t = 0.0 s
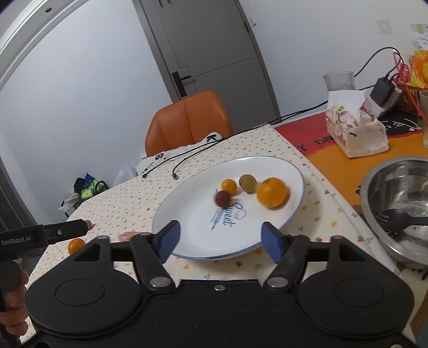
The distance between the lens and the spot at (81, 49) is 129cm.
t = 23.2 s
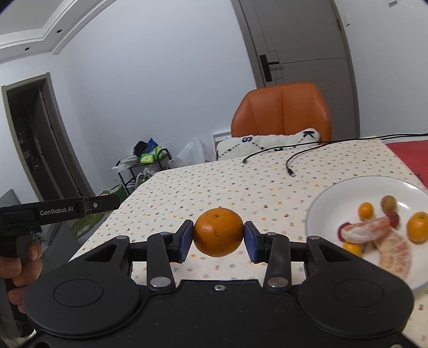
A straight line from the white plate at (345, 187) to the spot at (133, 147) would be 224cm long.
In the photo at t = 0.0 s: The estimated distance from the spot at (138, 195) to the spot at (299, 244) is 46cm.
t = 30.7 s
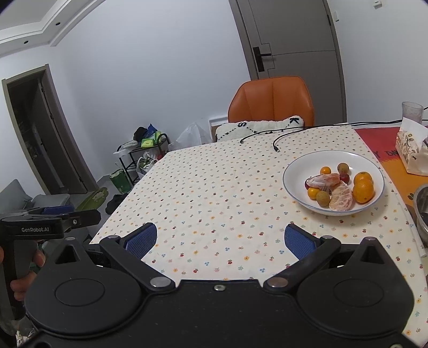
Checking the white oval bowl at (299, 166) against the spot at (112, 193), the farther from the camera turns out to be the spot at (112, 193).
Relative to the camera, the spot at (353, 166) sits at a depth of 37cm.
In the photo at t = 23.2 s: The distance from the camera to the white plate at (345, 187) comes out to 26cm.
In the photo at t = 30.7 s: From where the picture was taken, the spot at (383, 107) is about 89cm away.
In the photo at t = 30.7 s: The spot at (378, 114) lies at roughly 98cm from the camera.
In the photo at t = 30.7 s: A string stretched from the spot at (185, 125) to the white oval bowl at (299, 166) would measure 179cm.
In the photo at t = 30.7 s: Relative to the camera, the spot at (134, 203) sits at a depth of 52cm.
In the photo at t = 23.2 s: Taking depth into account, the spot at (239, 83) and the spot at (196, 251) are 159cm apart.
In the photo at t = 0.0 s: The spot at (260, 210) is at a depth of 26cm.
